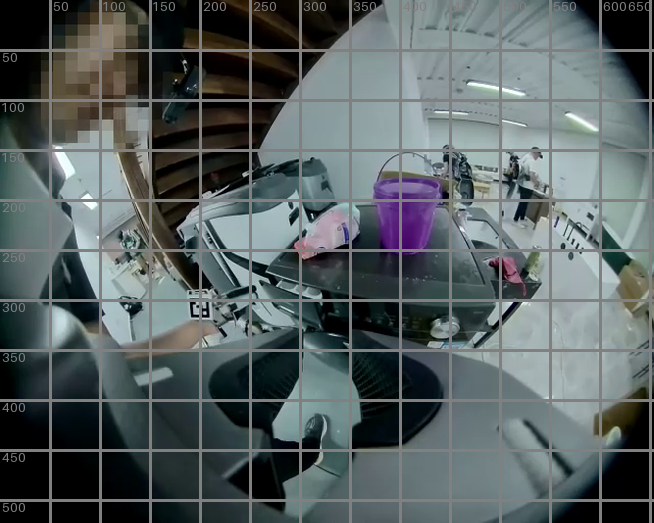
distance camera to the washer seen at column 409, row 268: 351 mm.
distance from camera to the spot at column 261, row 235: 635 mm.
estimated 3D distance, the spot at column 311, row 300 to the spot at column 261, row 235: 414 mm.
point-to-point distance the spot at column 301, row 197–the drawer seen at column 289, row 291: 1005 mm.
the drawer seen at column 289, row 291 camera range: 396 mm.
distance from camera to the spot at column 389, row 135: 1110 mm.
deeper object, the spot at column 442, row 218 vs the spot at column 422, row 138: The spot at column 422, row 138.
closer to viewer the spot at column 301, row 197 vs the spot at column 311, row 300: The spot at column 311, row 300.
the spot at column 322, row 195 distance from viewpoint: 1294 mm.
